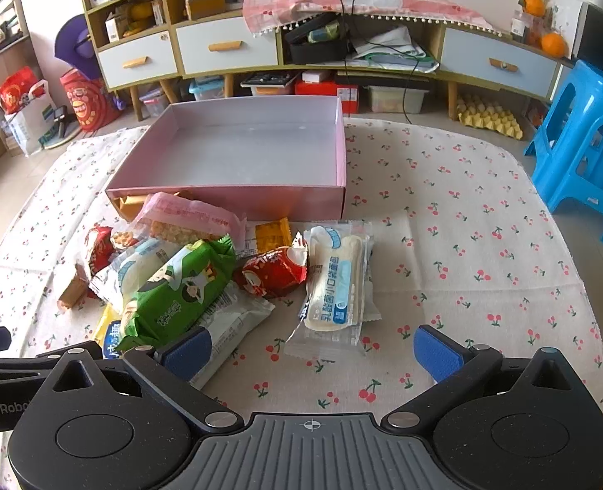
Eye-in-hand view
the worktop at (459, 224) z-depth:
298mm
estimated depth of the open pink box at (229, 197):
284mm
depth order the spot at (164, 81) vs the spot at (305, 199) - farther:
the spot at (164, 81)
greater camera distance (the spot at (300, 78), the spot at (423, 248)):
the spot at (300, 78)
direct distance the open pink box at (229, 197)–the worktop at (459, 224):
233mm
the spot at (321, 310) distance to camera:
208mm
